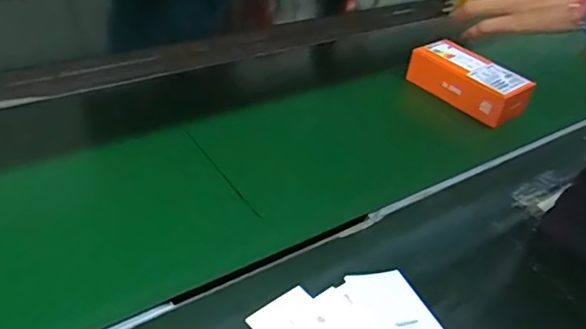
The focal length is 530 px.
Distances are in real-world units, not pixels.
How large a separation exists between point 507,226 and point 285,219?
0.270 metres

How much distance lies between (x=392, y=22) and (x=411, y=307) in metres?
0.720

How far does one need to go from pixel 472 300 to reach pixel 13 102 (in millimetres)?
650

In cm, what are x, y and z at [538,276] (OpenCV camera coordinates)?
(27.7, 12.6, 59.4)

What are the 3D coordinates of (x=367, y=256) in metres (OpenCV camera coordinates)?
(0.080, 0.099, 0.568)

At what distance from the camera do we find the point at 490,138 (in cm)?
82.0

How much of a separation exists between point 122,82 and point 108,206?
27.1cm

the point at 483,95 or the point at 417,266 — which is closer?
the point at 417,266

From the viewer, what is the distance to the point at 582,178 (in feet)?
1.912

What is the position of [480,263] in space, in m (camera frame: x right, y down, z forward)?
(0.212, 0.113, 0.597)

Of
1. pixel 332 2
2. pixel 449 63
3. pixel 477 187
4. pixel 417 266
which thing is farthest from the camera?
pixel 332 2

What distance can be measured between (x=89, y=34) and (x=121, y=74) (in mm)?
792

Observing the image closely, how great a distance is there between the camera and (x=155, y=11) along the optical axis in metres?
1.609

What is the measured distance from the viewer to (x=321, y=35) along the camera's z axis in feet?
3.286

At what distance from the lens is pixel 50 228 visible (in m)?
0.557

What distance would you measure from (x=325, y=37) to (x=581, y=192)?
561 mm

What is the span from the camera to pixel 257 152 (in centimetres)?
70.3

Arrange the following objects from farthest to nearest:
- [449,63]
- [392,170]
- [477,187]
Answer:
[449,63]
[392,170]
[477,187]

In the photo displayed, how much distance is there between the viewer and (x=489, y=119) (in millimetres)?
816

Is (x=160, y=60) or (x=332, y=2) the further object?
(x=332, y=2)

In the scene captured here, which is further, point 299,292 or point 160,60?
point 160,60

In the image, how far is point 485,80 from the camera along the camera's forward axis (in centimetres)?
81.9

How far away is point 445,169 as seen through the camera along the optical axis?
777 mm
